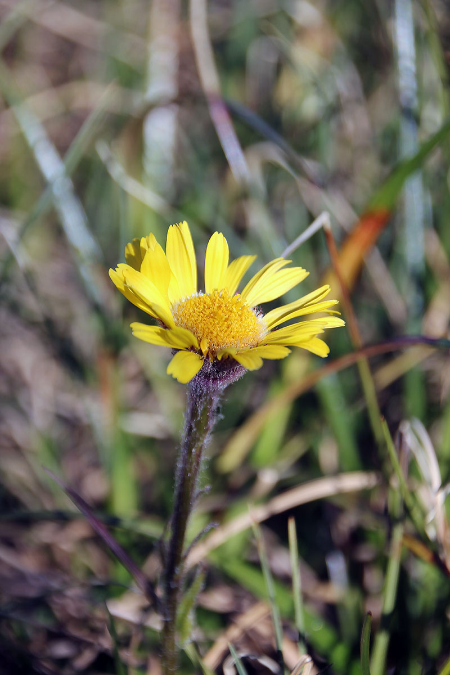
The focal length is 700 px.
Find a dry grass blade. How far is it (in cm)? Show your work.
Location: (282, 506)
Endpoints: (188, 556), (374, 472)
Size in the image = √((374 - 188)² + (556 - 472)²) = 204 px
Actual size ≈ 3.6 cm
Distance = focal length × actual size / size in the image = 700 × 3.6 / 204 = 12.4 cm
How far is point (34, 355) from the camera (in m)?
0.169
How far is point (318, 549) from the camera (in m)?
0.130
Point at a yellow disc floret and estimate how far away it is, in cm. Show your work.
Location: (219, 321)
Endpoints: (172, 308), (266, 333)
Size in the image = √((266 - 172)² + (333 - 308)²) = 97 px
Actual size ≈ 1.3 cm
Distance = focal length × actual size / size in the image = 700 × 1.3 / 97 = 9.4 cm
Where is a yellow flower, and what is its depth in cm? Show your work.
Location: (219, 304)
Endpoints: (109, 273), (342, 324)
Size in the image = √((342 - 109)² + (324 - 273)²) = 239 px
Actual size ≈ 3.2 cm
Distance = focal length × actual size / size in the image = 700 × 3.2 / 239 = 9.4 cm
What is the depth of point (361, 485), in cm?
12.5
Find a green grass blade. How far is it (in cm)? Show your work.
Location: (297, 584)
Endpoints: (290, 517), (302, 652)
Size in the image = √((302 - 290)² + (652 - 517)²) = 136 px
Actual size ≈ 1.8 cm
Distance = focal length × actual size / size in the image = 700 × 1.8 / 136 = 9.3 cm
